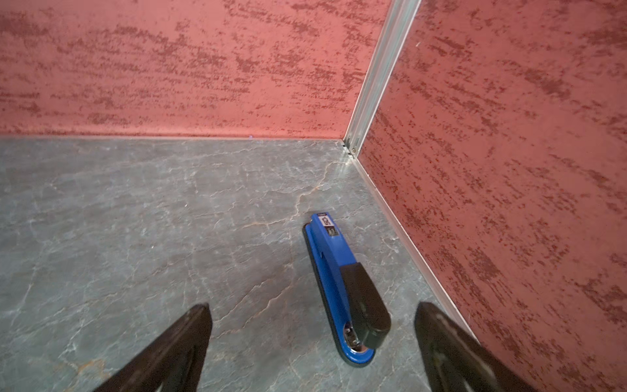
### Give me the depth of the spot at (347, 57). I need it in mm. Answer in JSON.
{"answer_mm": 415}

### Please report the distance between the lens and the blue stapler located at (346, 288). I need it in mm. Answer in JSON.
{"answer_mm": 208}

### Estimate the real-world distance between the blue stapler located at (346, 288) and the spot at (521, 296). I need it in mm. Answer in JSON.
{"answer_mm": 219}

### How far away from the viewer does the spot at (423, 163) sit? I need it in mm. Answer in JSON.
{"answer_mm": 371}

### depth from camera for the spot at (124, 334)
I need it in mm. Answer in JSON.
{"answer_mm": 194}

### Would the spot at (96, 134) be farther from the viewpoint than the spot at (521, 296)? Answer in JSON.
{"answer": true}

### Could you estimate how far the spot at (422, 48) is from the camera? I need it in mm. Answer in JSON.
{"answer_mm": 356}

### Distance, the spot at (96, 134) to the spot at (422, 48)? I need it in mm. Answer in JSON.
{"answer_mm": 555}

